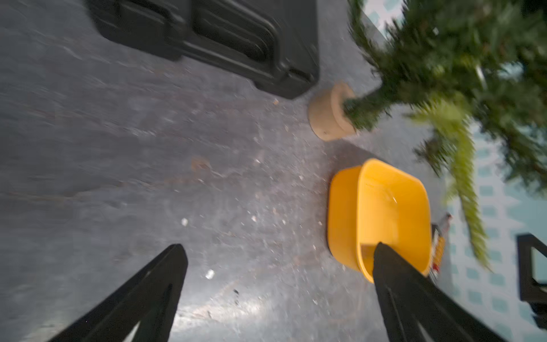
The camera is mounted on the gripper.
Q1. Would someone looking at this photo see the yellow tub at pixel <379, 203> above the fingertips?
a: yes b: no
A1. a: yes

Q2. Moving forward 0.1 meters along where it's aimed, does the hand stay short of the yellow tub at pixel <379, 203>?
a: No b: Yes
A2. b: Yes

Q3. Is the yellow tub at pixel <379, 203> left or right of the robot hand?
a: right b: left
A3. a: right

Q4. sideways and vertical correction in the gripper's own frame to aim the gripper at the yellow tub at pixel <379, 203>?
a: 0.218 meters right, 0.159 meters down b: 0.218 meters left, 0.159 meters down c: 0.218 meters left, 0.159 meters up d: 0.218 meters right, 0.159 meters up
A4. a: 0.218 meters right, 0.159 meters down

